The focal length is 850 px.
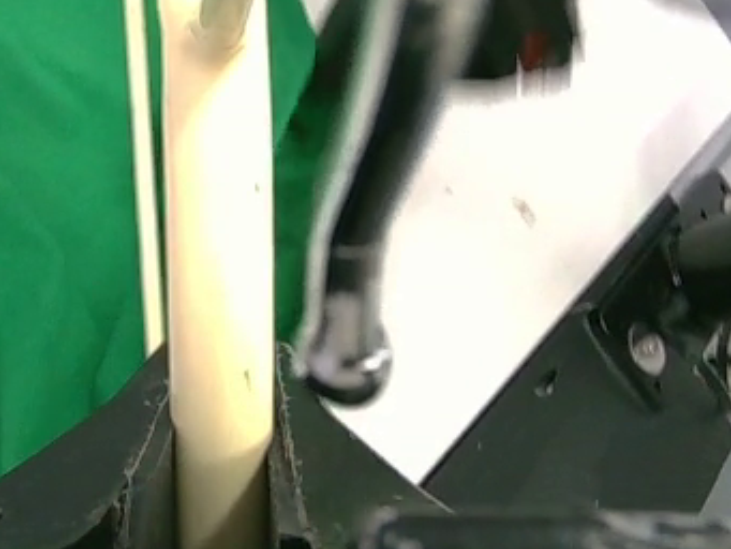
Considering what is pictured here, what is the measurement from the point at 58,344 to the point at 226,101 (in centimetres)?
23.0

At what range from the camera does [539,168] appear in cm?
51.3

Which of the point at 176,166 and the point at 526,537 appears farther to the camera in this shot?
the point at 176,166

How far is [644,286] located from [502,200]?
0.109 meters

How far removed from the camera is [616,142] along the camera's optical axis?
1.861ft

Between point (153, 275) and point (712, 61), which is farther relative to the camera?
point (712, 61)

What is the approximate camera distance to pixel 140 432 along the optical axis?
0.097 m

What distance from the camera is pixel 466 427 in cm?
41.9

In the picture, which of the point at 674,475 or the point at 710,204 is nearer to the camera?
the point at 674,475

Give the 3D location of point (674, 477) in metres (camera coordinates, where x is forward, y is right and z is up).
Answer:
(0.496, 0.171, -0.113)

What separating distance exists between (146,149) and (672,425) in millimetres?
342

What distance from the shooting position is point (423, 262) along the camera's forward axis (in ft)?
1.421

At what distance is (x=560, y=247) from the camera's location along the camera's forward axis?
501mm

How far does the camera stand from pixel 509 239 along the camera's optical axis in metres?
0.477

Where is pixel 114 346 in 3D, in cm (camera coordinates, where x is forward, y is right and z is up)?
(31.5, -9.6, -2.7)

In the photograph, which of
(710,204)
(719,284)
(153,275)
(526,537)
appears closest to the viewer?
(526,537)

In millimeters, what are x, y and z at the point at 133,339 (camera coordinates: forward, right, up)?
(321, -90, -25)

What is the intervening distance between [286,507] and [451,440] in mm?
339

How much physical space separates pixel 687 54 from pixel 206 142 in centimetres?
63.6

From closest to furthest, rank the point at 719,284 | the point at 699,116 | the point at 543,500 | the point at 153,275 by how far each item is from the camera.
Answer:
the point at 153,275
the point at 543,500
the point at 719,284
the point at 699,116

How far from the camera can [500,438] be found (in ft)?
1.403

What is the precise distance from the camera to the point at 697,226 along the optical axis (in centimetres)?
53.7

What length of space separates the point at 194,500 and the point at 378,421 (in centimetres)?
29.3
